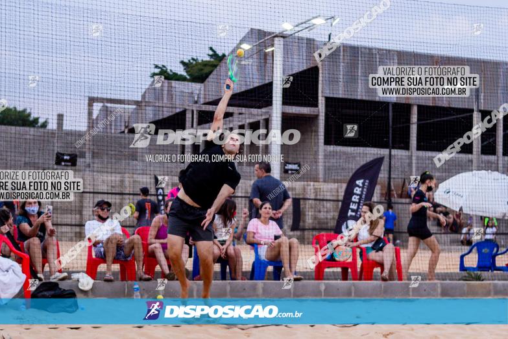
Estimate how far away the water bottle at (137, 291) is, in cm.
705.5
